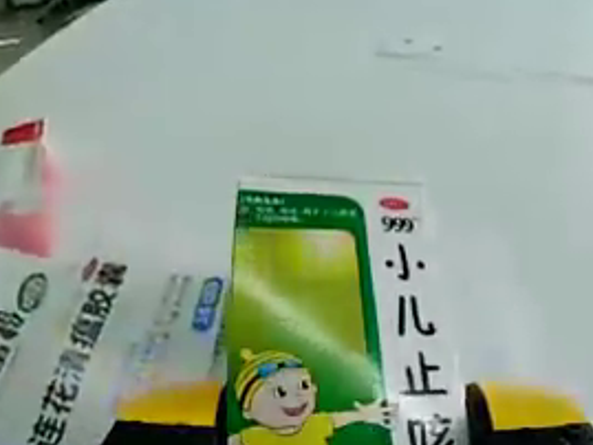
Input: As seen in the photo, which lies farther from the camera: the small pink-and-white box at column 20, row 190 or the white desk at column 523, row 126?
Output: the white desk
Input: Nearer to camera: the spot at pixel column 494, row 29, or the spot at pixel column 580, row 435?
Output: the spot at pixel column 580, row 435
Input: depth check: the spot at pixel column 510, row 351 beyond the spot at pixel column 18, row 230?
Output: no
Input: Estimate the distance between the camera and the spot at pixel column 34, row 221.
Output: 0.260 m
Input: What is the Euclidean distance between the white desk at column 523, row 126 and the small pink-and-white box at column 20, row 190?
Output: 0.385 m
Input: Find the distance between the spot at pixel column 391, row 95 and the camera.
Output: 0.387 m
